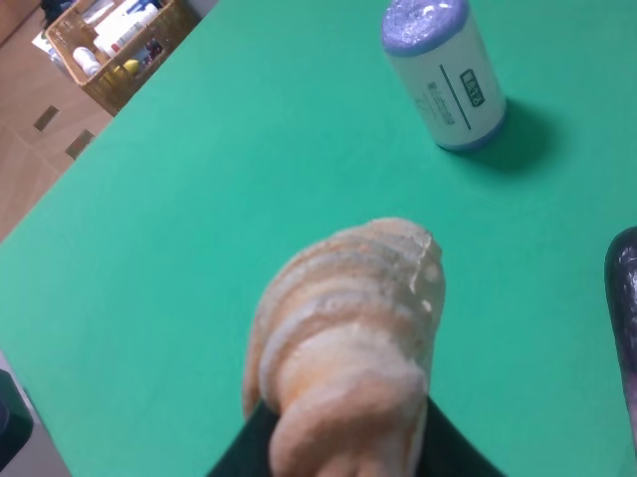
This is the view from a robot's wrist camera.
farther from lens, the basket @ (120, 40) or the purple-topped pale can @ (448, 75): The basket.
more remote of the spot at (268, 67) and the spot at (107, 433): The spot at (268, 67).
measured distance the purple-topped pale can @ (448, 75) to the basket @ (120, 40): 1143 mm.
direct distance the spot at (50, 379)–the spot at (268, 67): 395 mm.
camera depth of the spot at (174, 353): 523 mm.
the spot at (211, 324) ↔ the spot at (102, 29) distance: 1180 mm.
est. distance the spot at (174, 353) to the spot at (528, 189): 318 mm.
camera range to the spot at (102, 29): 1459 mm.
